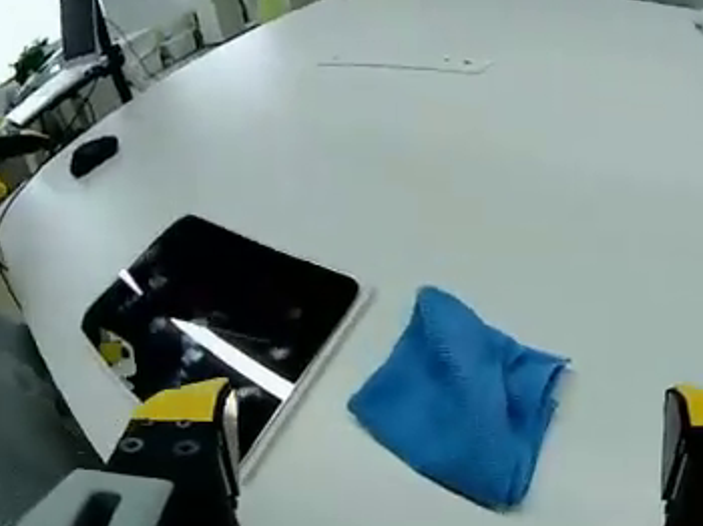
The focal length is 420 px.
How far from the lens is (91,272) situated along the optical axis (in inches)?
15.21

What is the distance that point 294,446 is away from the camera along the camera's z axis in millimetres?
221

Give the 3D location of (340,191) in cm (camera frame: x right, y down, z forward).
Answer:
(-1.0, -6.3, 37.3)

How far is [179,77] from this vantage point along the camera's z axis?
33.53 inches

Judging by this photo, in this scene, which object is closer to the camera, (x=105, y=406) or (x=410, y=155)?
(x=105, y=406)

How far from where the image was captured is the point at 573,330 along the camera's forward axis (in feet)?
0.733

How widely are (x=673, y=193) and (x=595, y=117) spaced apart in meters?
0.141

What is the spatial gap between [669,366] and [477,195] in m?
0.200

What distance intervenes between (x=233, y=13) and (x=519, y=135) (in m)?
4.695

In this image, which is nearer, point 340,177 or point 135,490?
point 135,490

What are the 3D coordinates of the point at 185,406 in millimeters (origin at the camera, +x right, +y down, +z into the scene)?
(-43, 38, 99)

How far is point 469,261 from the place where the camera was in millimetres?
281

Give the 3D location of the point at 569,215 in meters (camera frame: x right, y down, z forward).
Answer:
(0.162, -0.032, 0.285)

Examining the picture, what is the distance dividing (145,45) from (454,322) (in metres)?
4.792

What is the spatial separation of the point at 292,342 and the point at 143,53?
4693 millimetres

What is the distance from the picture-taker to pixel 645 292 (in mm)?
223

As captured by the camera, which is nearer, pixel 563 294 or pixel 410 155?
pixel 563 294

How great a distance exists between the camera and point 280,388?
9.61 inches

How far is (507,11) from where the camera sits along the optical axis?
696 mm

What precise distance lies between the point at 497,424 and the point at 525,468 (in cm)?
2.7

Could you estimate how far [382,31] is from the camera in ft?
2.353

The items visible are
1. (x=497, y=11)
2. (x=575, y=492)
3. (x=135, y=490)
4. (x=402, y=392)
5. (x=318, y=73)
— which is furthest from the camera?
(x=497, y=11)

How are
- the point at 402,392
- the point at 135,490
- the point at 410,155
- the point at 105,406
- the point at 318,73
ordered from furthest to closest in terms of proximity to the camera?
the point at 318,73 > the point at 410,155 > the point at 105,406 > the point at 402,392 > the point at 135,490
